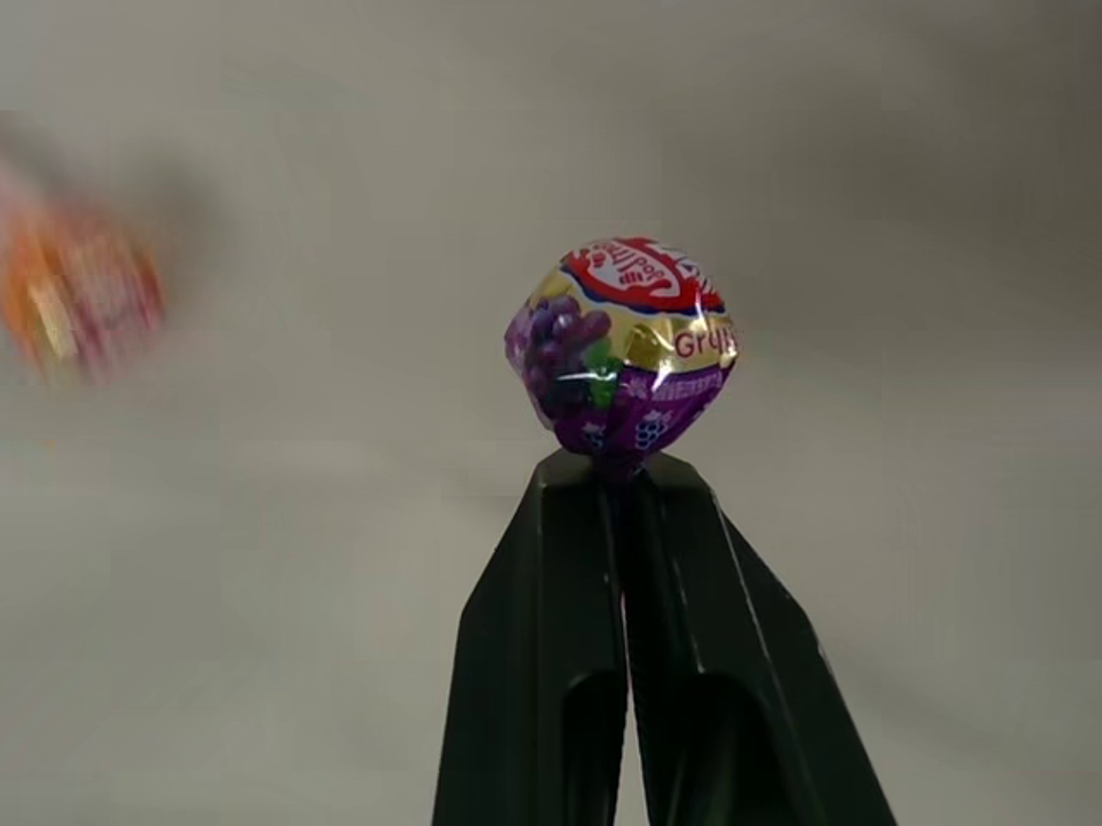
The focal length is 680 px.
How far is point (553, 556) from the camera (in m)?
0.069
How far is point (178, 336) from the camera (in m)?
0.175
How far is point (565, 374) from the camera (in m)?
0.077
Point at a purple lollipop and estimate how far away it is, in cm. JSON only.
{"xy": [620, 345], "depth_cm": 7.5}
